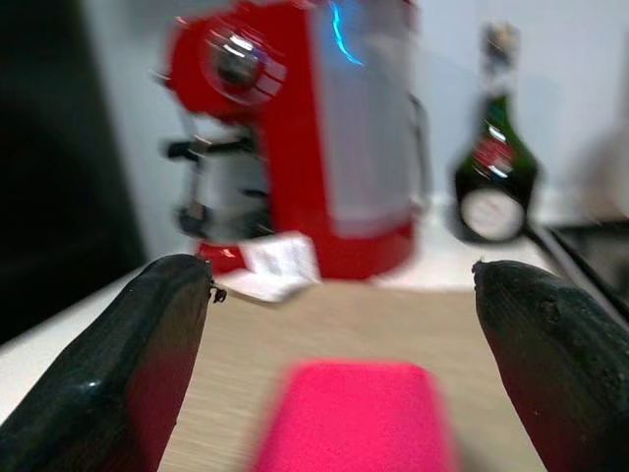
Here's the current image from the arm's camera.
Of point (504, 73) and point (626, 166), which has the smaller depth? Answer in JSON.
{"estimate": "point (626, 166)"}
Of point (513, 376) and point (359, 368), which has the smaller depth? Answer in JSON.
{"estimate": "point (513, 376)"}
Of point (428, 392) and point (618, 328), which has the smaller depth? Answer in JSON.
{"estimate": "point (618, 328)"}
Camera-to-point (555, 253) range? Give it in mm. Answer in JSON.
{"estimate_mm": 405}
In the actual world, point (555, 253) is how far from point (428, 392)? Give it in mm. Answer in JSON.
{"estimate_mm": 330}
How far is it from point (359, 368) over to point (618, 328)? Give it in mm. Answer in JSON.
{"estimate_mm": 115}
